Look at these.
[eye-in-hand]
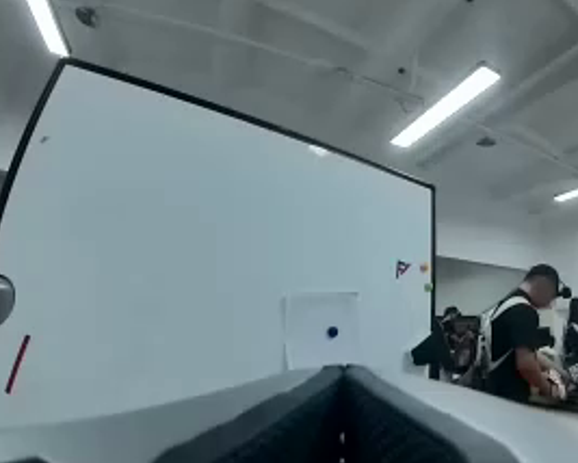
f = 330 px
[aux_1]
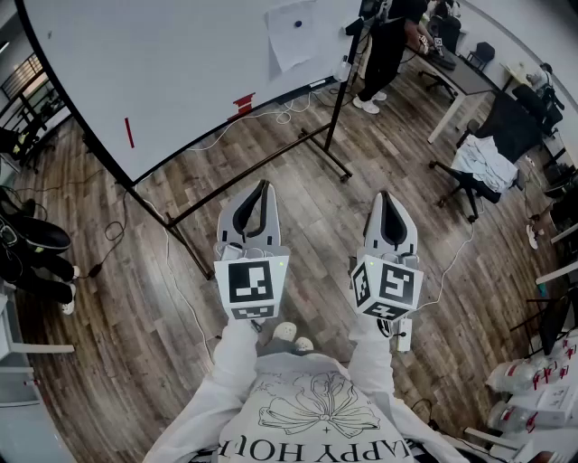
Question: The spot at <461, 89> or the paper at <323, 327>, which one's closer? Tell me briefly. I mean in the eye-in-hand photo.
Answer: The paper at <323, 327>, I think.

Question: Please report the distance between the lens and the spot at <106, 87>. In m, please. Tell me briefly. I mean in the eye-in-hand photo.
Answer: Maybe 0.73 meters.

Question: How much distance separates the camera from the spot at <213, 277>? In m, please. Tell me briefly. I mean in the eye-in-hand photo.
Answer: Close to 0.77 meters.

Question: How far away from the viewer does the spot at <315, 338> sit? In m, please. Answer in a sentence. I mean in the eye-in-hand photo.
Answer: It's 0.84 meters away.

